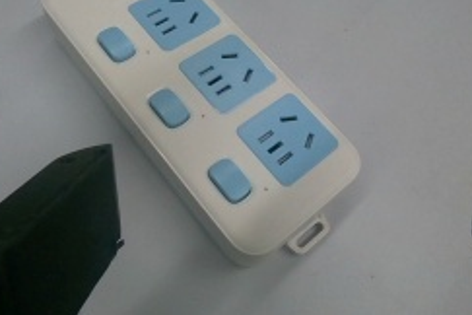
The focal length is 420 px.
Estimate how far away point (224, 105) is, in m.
0.19
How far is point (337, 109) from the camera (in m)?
0.23
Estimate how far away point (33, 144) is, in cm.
20.0
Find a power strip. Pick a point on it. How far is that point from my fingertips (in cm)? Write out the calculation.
Where the fingertips would meet: at (294, 164), depth: about 11.4 cm
Power strip: at (257, 160), depth: about 18.2 cm
Ahead = object depth - fingertip depth = 18.2 - 11.4 = 6.8 cm
Right of the fingertips: about -1.0 cm
Down from the fingertips: about 0.3 cm
Distance = sqrt(ahead^2 + right^2 + down^2) = sqrt(6.8^2 + (-1.0)^2 + 0.3^2) = 6.9 cm
